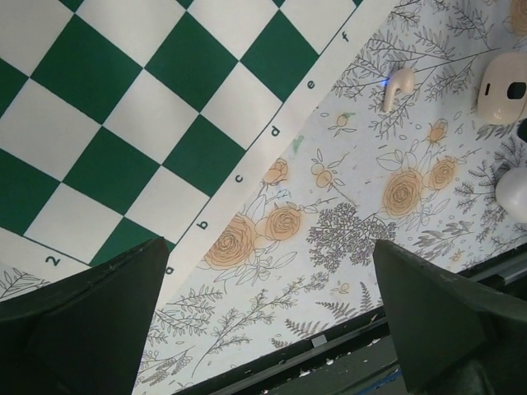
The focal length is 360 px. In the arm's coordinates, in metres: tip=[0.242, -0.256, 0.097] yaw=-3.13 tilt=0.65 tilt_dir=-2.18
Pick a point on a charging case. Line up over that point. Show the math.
Charging case: pixel (510, 78)
Spot straight below the gripper: (215, 187)
Gap right in the picture ≈ 0.219 m
Gap up in the picture ≈ 0.063 m
Picture right, in the arm's axes = (cos(yaw), sin(yaw)) = (cos(-3.13), sin(-3.13)) = (-1.000, -0.012)
Picture up, in the arm's axes = (-sin(yaw), cos(yaw)) = (0.012, -1.000)
Move = gap right × picture right + gap up × picture up = 0.219 × (-1.000, -0.012) + 0.063 × (0.012, -1.000) = (-0.218, -0.066) m
New position = tip + move = (0.242, -0.256) + (-0.218, -0.066) = (0.024, -0.322) m
Distance to move = √((-0.218)² + (-0.066)²) = 0.228 m
Lined up already (within 0.02 m)? 0.228 ≥ 0.02, so no
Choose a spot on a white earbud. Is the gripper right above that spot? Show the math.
White earbud: pixel (401, 81)
Spot straight below the gripper: (215, 187)
Gap right in the picture ≈ 0.130 m
Gap up in the picture ≈ 0.062 m
Picture right, in the arm's axes = (cos(yaw), sin(yaw)) = (cos(-3.13), sin(-3.13)) = (-1.000, -0.012)
Picture up, in the arm's axes = (-sin(yaw), cos(yaw)) = (0.012, -1.000)
Move = gap right × picture right + gap up × picture up = 0.130 × (-1.000, -0.012) + 0.062 × (0.012, -1.000) = (-0.129, -0.064) m
New position = tip + move = (0.242, -0.256) + (-0.129, -0.064) = (0.113, -0.320) m
Distance to move = √((-0.129)² + (-0.064)²) = 0.144 m
Lined up (within 0.02 m)? 0.144 ≥ 0.02, so no
